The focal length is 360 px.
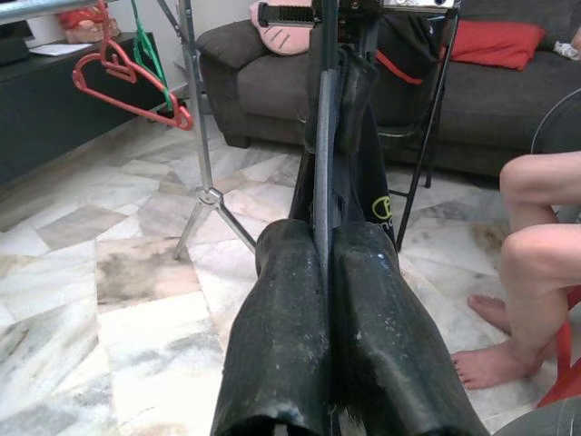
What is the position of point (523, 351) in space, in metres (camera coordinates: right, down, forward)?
(0.510, 0.285, 0.788)

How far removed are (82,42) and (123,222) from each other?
0.861 metres

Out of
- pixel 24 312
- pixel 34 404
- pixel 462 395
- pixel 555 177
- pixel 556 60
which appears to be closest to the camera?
pixel 462 395

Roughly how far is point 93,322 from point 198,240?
42.2 cm

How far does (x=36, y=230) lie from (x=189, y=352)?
91.9cm

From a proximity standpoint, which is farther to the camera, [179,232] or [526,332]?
[179,232]

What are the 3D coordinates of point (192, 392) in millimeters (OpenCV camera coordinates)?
(-239, 415, 870)

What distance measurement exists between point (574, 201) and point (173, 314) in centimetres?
101.5

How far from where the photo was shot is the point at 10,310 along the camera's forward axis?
110.5cm

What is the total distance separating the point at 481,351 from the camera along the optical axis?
86.4 cm

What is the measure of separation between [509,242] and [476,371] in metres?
0.342

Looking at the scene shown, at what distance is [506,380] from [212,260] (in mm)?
892

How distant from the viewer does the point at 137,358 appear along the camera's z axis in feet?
3.122

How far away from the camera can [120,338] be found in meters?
1.003

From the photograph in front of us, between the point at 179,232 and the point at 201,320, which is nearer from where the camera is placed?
the point at 201,320

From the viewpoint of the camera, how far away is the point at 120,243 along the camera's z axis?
1.321m

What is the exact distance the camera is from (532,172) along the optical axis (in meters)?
0.720

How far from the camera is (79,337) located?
101.0 centimetres

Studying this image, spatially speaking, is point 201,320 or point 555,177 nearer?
point 555,177

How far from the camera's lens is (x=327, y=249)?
0.250ft

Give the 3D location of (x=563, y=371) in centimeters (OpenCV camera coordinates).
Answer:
(55.1, 30.3, 72.8)

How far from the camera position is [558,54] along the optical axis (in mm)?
1352

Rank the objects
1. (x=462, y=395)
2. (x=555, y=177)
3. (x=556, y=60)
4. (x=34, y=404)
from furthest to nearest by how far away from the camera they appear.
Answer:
(x=556, y=60) > (x=34, y=404) > (x=555, y=177) > (x=462, y=395)
